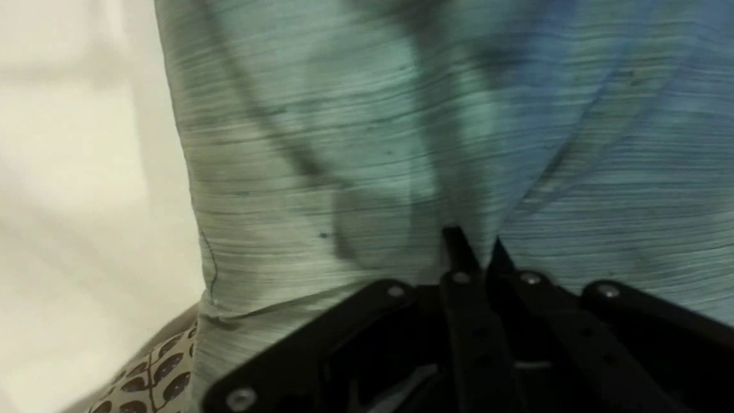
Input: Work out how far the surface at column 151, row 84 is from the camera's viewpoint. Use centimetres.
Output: 30.9 centimetres
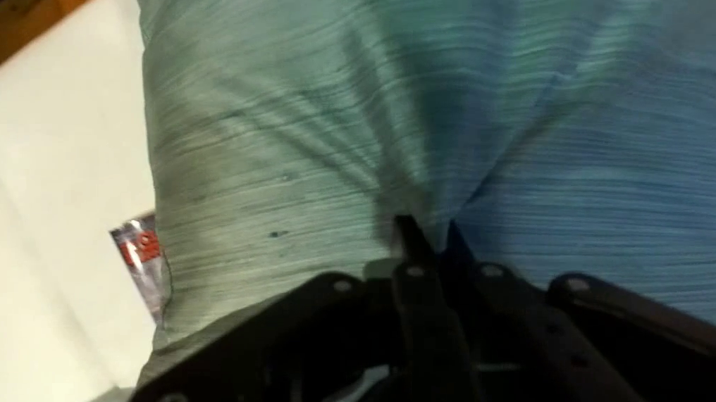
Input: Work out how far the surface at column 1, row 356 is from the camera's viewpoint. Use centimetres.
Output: 65.7 centimetres
